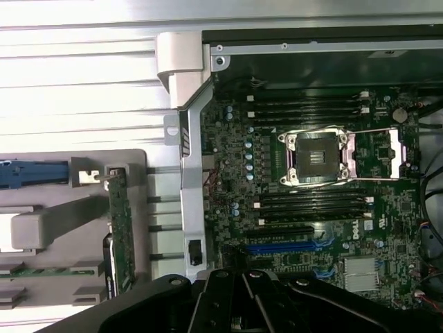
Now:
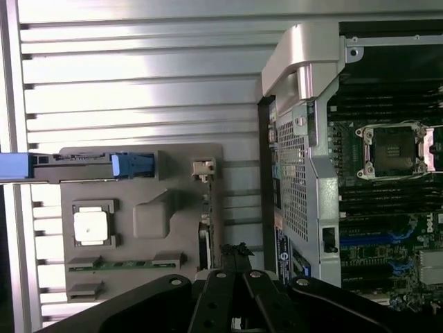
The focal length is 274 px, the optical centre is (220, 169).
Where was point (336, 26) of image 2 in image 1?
[198, 35]
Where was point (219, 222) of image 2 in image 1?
[141, 228]
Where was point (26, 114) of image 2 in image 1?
out of view
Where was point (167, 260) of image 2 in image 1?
[84, 267]
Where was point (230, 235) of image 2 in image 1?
[155, 241]
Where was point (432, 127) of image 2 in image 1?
[355, 133]
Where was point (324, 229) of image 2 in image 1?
[190, 242]
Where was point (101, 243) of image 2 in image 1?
[20, 250]
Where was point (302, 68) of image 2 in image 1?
[170, 77]
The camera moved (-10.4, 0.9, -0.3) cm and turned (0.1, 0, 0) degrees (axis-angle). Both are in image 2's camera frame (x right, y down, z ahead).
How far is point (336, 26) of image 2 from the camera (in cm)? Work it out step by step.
Same point in image 1: (198, 35)
Lens distortion: small
Without the rotation = (198, 35) rotated by (-0.1, 0, 0) degrees = (198, 36)
Shift in x = 198 - 336 = -138 px
Pixels from centre = 198 - 220 = -22 px
Depth = (focal length · move right - pixels from centre · move ahead) / shift = (274 · (-10.4) - (-22) · (-0.3)) / (-138) = (-2849.6 - 6.6) / (-138) = -2856.2 / (-138) = 20.7 cm
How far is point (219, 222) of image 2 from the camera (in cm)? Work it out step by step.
Same point in image 1: (141, 228)
Lens distortion: small
Without the rotation = (141, 228) rotated by (-0.1, 0, 0) degrees = (141, 229)
Shift in x = 141 - 219 = -78 px
Pixels from centre = 141 - 220 = -79 px
Depth = (focal length · move right - pixels from centre · move ahead) / shift = (274 · (-10.4) - (-79) · (-0.3)) / (-78) = (-2849.6 - 23.7) / (-78) = -2873.3 / (-78) = 36.8 cm
